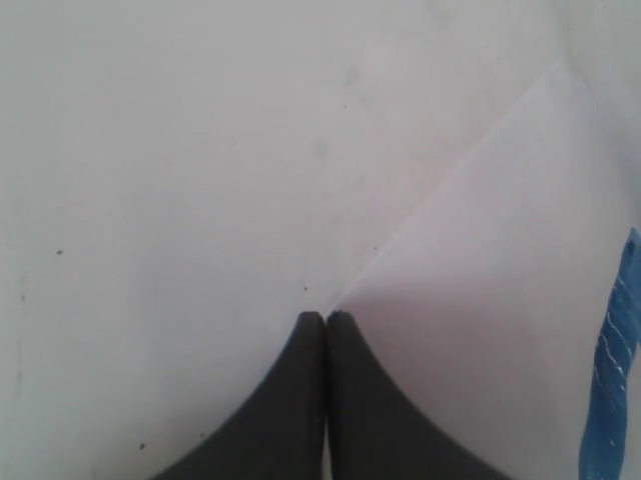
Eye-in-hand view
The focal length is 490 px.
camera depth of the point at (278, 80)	5.7in
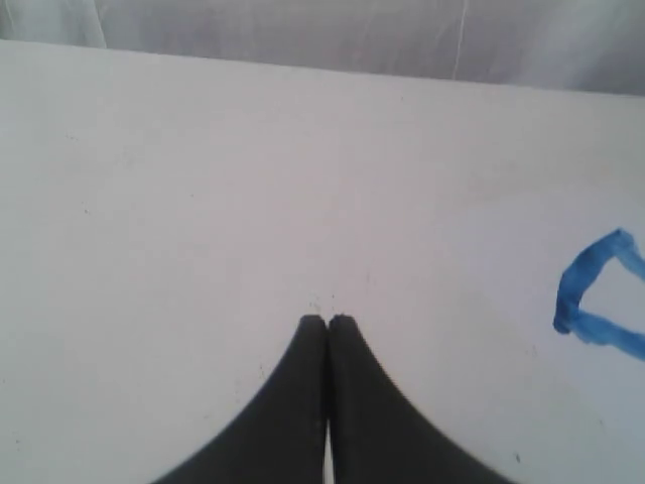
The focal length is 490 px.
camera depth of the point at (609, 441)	10.6in
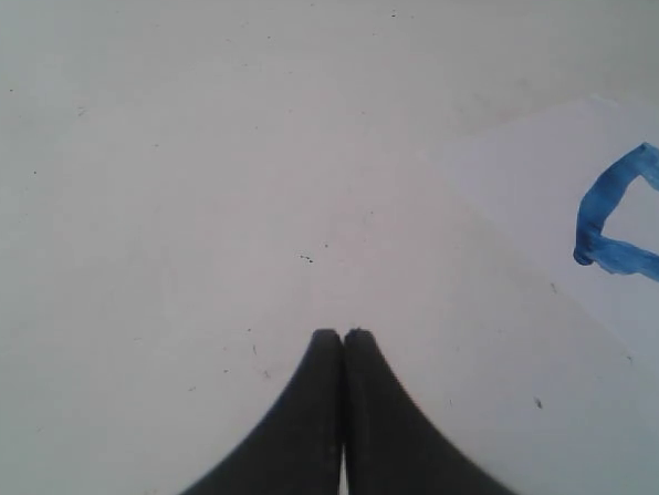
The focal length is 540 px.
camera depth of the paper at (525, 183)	14.5in
